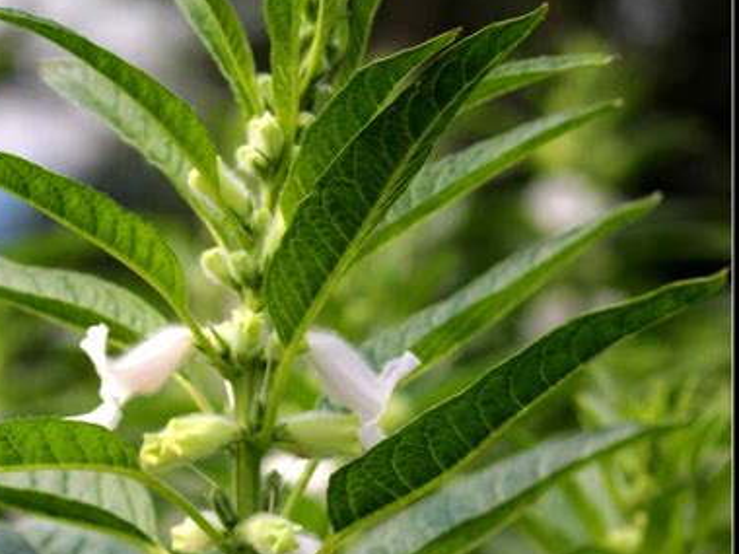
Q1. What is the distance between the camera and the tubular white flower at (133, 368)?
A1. 52.2 centimeters.

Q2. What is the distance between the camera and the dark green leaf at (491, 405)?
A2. 47.1 centimeters.

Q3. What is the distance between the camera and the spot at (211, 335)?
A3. 52.0 centimeters.

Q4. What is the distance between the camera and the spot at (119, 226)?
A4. 49.6 centimeters.

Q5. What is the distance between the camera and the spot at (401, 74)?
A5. 46.2 centimeters.

